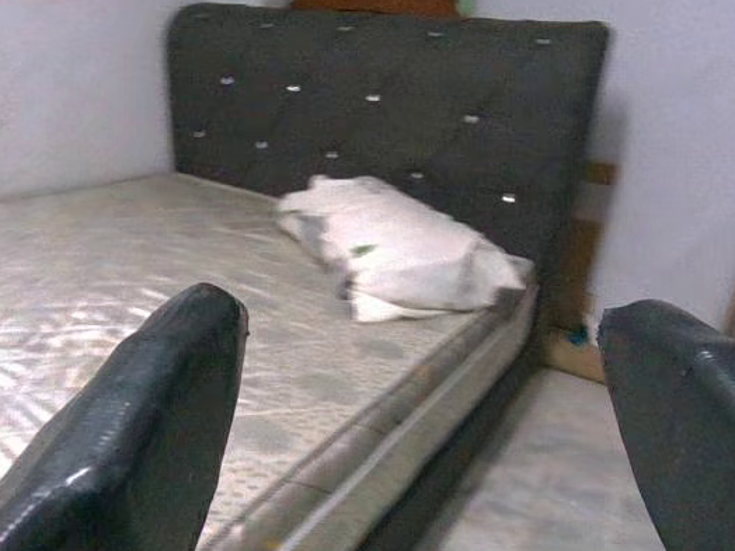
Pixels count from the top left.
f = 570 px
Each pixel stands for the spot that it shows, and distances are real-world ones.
The segment joining the spot at (316, 419) and the spot at (277, 398) has a length of 7 cm.
Of the spot at (323, 495) and the spot at (355, 347), the camera is farther from the spot at (355, 347).
Of the spot at (277, 398) and the spot at (385, 243), the one with the larger depth is the spot at (385, 243).
The straight-line distance between the spot at (355, 347) and the spot at (323, 495) is 28 cm.
The spot at (330, 478) has a depth from the camera of 71 cm.
Looking through the camera, the spot at (316, 419) is about 75 cm away.
Relative to the camera, the spot at (56, 337) sits at a depth of 78 cm.
The spot at (385, 243) and the spot at (56, 337) sit about 58 cm from each other.
